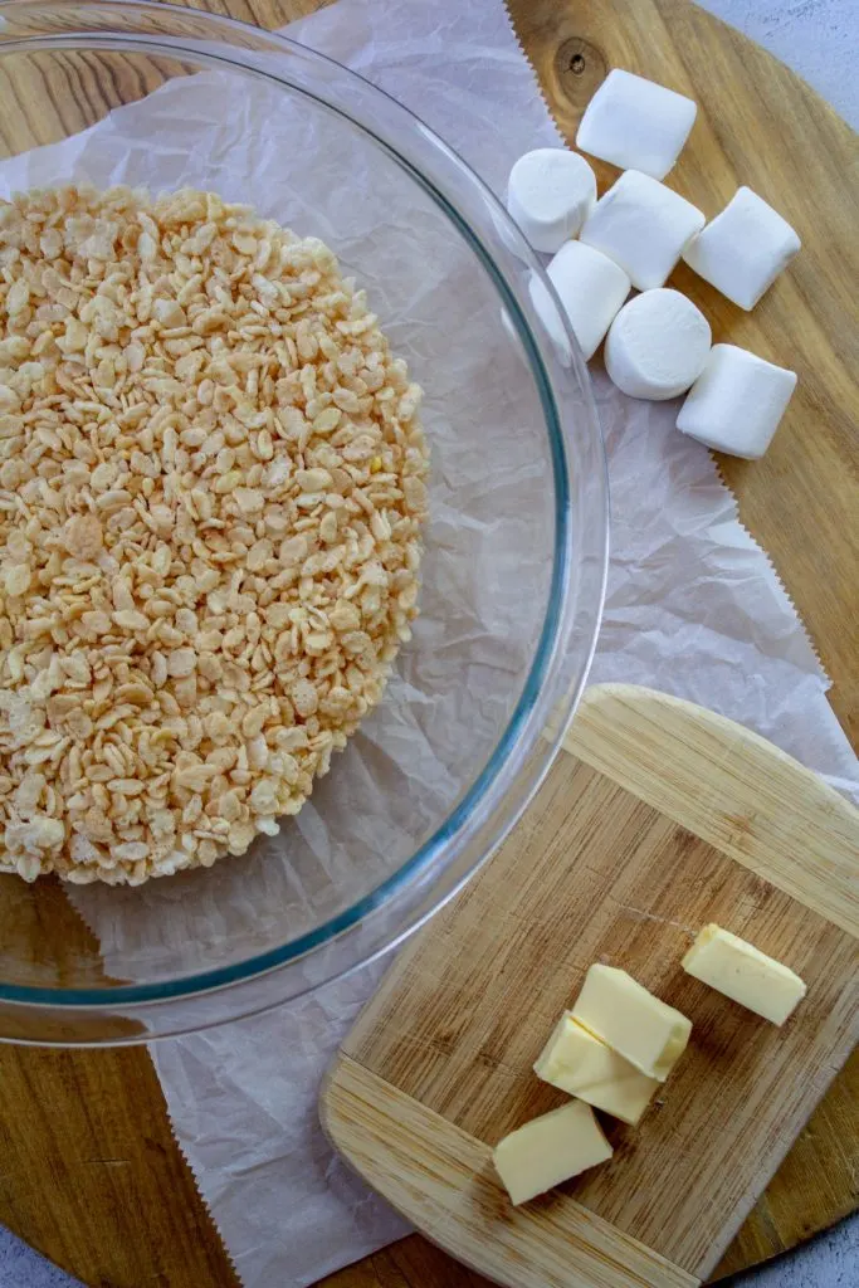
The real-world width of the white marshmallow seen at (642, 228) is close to twenty-seven millimetres.
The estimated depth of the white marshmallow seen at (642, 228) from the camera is four hundred sixty-eight millimetres.
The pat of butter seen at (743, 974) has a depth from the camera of four hundred fifty-three millimetres.
